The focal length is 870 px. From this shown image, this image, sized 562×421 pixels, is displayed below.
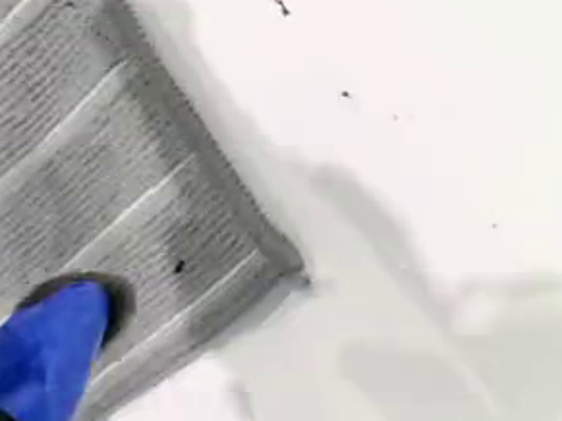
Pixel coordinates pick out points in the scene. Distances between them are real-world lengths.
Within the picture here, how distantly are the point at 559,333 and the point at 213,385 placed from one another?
0.073 meters

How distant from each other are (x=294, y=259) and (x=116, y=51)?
0.181 ft

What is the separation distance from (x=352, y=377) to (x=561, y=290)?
0.148ft

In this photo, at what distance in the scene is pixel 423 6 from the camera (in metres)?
0.167

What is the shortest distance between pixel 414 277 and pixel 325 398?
0.112 ft

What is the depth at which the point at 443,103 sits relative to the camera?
16.9cm

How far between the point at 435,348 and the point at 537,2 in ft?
0.223

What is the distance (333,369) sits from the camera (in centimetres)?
18.9

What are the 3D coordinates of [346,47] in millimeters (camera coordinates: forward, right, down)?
(172, 12, -31)

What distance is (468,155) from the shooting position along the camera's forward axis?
169 millimetres

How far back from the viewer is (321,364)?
0.620ft

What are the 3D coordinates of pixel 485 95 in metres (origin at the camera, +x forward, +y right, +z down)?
(0.166, 0.037, -0.021)

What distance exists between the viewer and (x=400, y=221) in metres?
0.176

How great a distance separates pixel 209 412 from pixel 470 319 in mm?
63

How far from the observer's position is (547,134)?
6.45 inches

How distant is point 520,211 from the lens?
0.551ft

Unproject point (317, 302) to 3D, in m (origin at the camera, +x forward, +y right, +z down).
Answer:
(0.186, 0.008, 0.019)

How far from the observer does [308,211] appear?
0.180m
